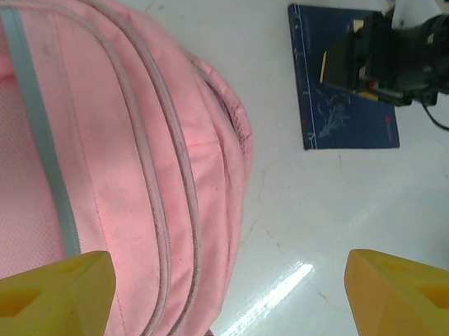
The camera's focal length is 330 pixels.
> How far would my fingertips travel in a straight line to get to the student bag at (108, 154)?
0.119 m from the fingertips.
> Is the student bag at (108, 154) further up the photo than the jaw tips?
Yes.
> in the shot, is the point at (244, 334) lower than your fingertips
Yes.
